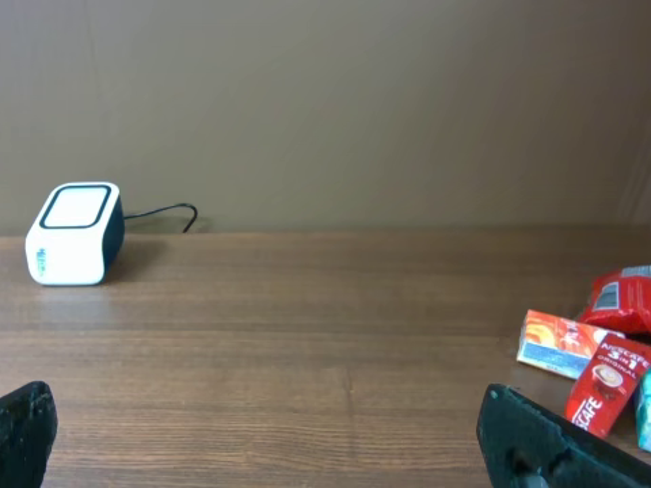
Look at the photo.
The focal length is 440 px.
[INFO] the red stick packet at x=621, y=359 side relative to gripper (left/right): Right
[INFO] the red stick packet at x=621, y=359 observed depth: 12.9 inches
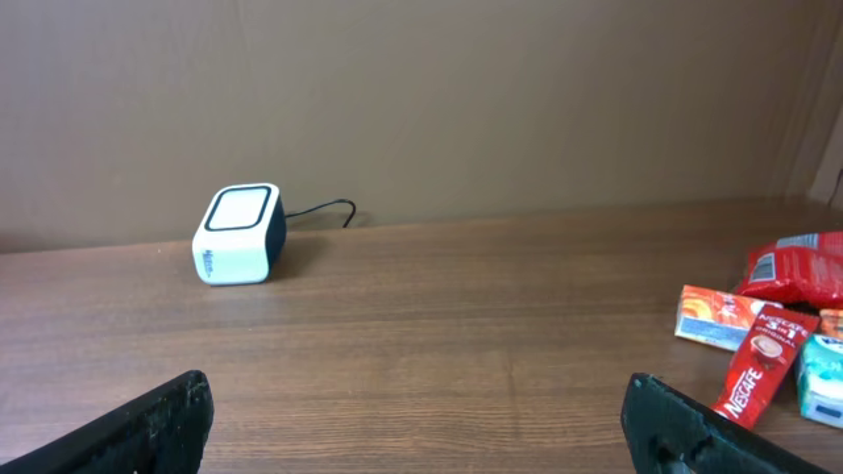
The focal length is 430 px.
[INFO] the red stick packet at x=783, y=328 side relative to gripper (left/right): Right
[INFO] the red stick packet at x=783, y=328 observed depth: 12.7 inches
